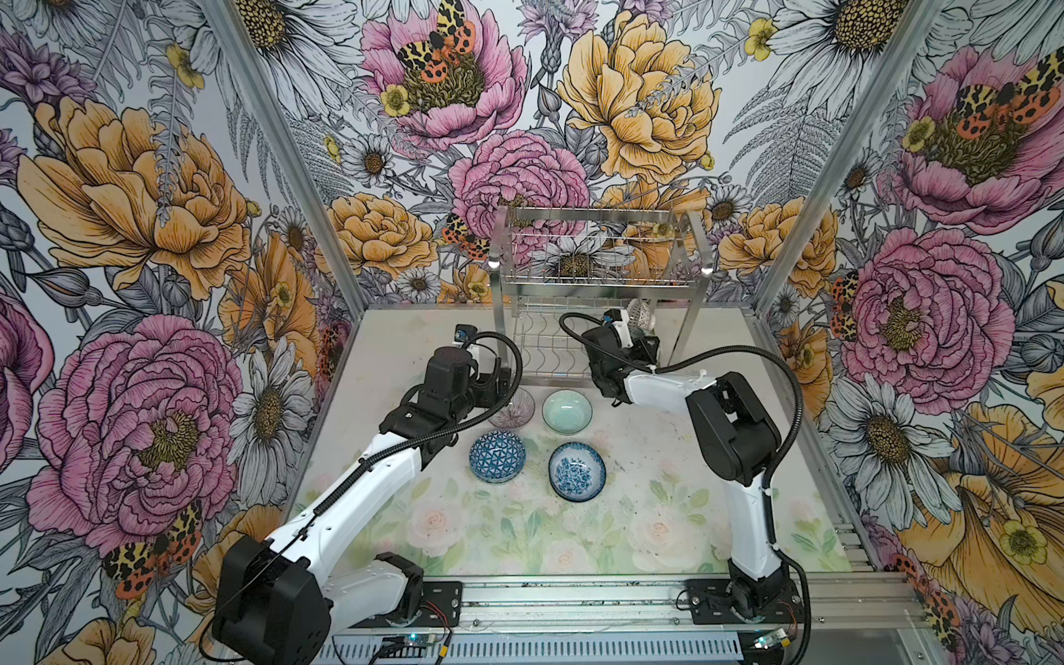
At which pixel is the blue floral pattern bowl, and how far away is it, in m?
(577, 472), 0.880 m
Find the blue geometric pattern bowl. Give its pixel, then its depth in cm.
(497, 456), 90.7 cm
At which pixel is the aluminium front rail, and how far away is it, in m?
(496, 603), 0.766 m
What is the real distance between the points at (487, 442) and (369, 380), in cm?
38.7
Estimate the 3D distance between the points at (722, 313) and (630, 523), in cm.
69.5
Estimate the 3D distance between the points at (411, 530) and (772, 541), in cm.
64.3
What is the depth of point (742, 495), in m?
0.587
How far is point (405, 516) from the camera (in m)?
0.854
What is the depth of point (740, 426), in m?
0.588
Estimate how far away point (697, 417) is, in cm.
58.3
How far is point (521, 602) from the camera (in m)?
0.762
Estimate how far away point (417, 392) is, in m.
0.618
